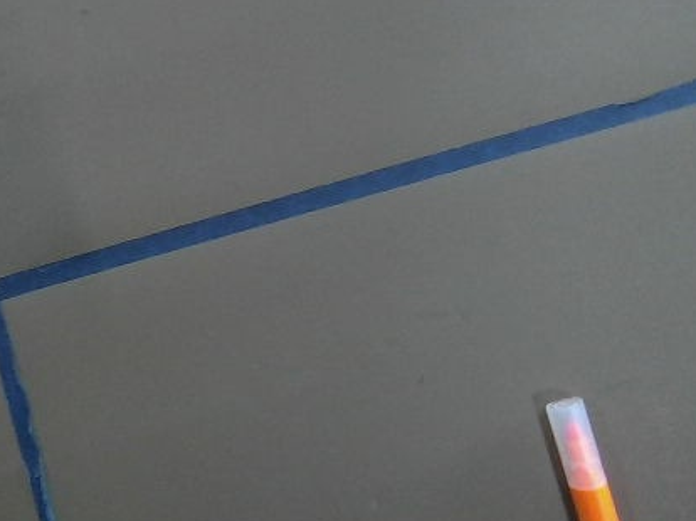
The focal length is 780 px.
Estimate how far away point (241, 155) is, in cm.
34.8
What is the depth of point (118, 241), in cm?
34.9
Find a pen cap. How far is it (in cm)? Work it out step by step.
Pixel: (567, 414)
Edge pixels: (563, 401), (589, 489)
Size in the image = sqrt((589 - 563)^2 + (489 - 401)^2) = 92 px
Physical size: about 4.0 cm
Distance = focal length * physical size / size in the image = 780 * 4.0 / 92 = 33.9 cm
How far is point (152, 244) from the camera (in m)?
0.348
